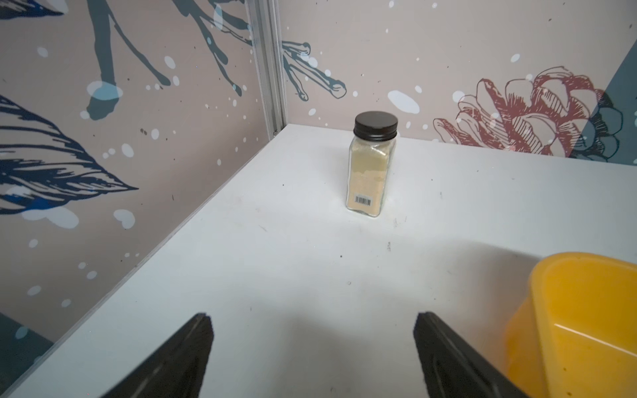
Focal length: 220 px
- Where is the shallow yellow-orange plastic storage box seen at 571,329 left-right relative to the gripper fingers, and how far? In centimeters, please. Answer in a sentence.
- The left-right offset of the shallow yellow-orange plastic storage box seen at 571,329 with respect to the end effector is 19.1 centimeters right.
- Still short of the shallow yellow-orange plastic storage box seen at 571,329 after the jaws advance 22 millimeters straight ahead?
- Yes
